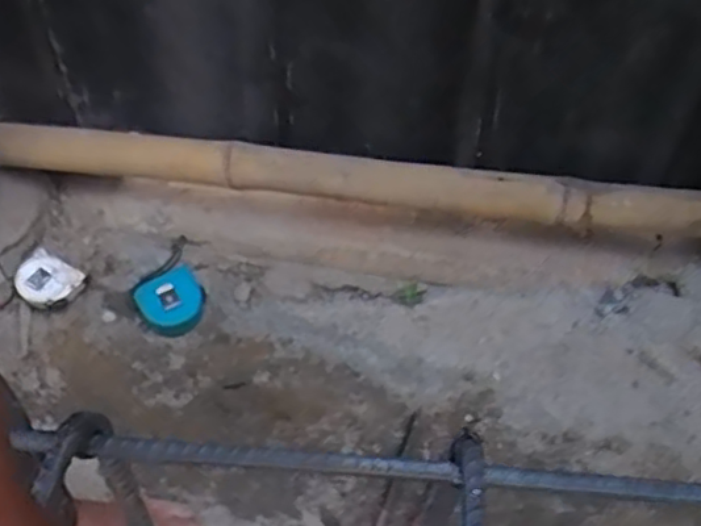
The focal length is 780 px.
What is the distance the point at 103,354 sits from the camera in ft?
3.159

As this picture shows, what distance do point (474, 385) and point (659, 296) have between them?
246 mm

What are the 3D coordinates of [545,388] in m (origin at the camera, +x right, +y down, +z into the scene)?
(0.227, 0.146, 0.903)

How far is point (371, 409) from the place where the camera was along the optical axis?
0.913m

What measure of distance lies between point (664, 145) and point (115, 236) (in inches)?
27.21

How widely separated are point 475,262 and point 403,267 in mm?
92

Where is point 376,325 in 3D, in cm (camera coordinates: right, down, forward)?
(3.3, 7.7, 96.8)

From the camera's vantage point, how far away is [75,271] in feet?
3.225

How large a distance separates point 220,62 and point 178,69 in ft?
0.162

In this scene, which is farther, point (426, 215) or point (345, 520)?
point (426, 215)

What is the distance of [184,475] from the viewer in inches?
34.88

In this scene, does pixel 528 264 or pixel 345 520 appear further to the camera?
pixel 528 264

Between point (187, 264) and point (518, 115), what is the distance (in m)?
0.452

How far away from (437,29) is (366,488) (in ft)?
1.685

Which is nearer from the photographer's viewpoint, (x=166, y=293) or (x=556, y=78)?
(x=556, y=78)

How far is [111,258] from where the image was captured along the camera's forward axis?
3.348ft

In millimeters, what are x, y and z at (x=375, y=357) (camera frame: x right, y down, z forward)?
(31, 114, 951)

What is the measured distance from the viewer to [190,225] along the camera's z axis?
102.4cm

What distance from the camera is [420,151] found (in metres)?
0.949

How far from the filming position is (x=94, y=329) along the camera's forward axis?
38.73 inches

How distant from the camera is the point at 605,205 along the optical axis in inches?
34.94
